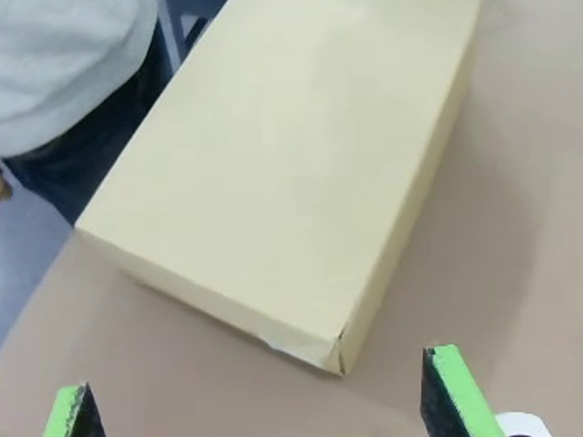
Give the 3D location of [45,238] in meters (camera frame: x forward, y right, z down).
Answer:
(1.680, -0.729, 0.065)

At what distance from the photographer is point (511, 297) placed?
1.619 feet

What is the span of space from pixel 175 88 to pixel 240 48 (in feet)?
0.211

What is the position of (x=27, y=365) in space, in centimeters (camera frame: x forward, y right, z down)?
(51.4, -24.5, 14.1)

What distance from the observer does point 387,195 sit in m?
0.415

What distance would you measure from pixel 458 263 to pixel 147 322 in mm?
280

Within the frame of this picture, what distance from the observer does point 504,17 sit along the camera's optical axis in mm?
627

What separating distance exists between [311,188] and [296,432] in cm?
20.0

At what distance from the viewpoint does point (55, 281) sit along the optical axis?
549mm

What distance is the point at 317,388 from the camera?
18.97 inches

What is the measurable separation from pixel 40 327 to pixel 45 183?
1.033 ft

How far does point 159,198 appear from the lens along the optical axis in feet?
1.424

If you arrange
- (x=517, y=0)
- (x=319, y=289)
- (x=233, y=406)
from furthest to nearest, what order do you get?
(x=517, y=0) → (x=233, y=406) → (x=319, y=289)

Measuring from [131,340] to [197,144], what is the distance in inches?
7.59

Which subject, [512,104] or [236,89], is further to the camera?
[512,104]

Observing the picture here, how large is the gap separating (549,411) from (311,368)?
203mm

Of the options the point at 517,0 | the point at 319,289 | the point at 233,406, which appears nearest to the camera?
the point at 319,289

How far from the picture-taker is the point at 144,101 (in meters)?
0.817

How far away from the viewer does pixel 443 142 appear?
1.725 feet

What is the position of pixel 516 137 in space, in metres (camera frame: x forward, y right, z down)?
(0.560, 0.222, -0.077)

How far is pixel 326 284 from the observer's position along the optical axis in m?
0.390

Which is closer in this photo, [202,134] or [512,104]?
[202,134]

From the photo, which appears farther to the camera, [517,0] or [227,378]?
[517,0]
